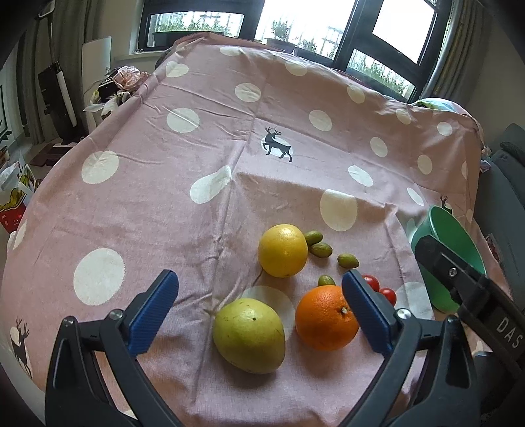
Is a finger opening of 3 cm wide enough for the yellow fruit at pixel (283, 249)? no
The yellow fruit at pixel (283, 249) needs to end up where the orange at pixel (327, 324) is; how far left/right, up/down and forward/back should it go by the camera's axes? 3.3 cm right; 5.5 cm down; 4.6 cm back
